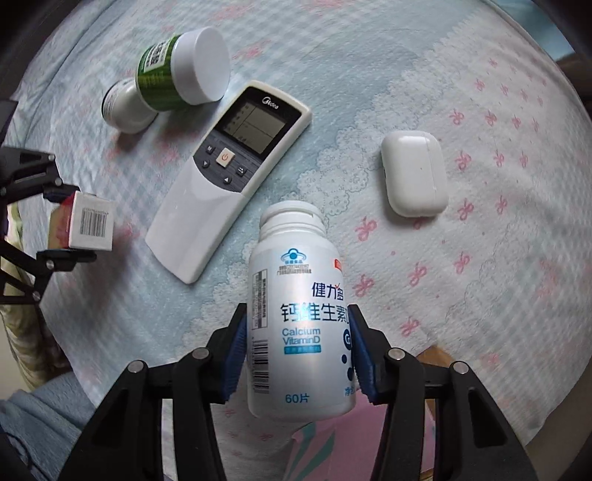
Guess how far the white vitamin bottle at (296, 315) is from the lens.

roughly 8.6 cm

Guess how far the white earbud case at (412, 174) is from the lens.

roughly 12.1 cm

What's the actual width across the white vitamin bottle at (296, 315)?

roughly 4.5 cm

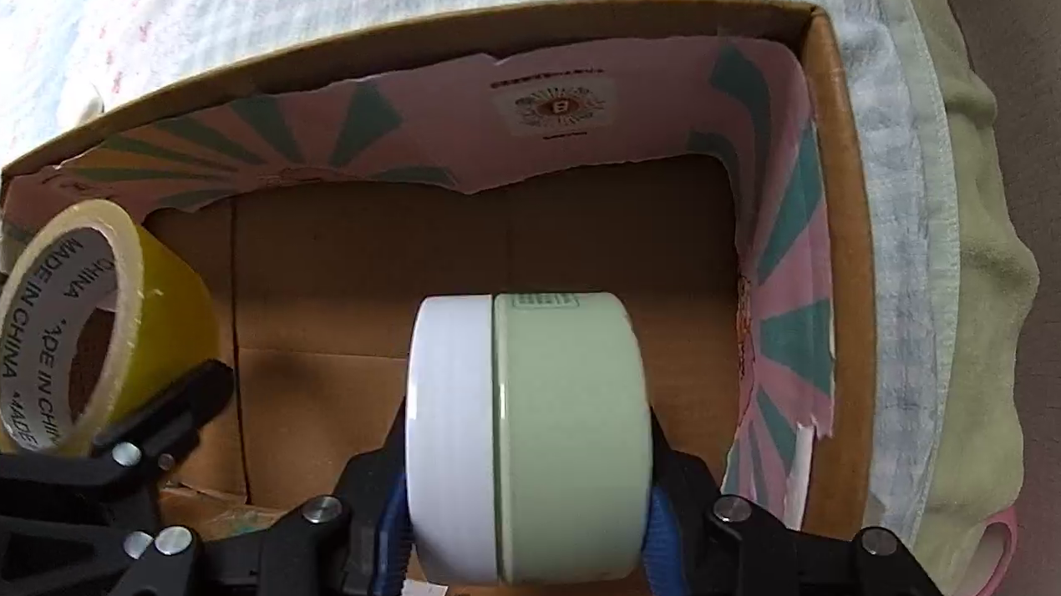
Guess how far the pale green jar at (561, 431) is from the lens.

roughly 8.7 cm

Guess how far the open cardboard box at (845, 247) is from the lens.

roughly 7.9 cm

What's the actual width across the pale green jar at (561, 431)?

roughly 4.4 cm

